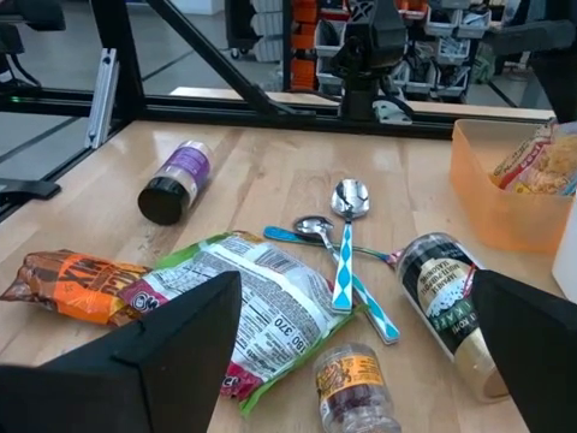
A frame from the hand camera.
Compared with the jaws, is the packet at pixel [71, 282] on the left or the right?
left

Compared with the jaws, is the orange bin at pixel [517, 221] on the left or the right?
right

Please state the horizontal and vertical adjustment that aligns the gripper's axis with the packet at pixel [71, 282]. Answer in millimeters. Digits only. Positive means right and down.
-195, 89

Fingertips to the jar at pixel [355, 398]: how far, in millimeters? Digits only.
126

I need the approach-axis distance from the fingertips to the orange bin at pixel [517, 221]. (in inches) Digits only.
9.4

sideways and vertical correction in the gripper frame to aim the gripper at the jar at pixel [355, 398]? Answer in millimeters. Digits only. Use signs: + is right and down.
9, 108

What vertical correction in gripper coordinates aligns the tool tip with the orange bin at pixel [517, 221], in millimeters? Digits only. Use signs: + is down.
73

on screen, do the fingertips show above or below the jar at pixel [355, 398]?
above

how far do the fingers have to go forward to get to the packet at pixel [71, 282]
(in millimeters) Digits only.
156

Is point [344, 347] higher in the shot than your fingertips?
no

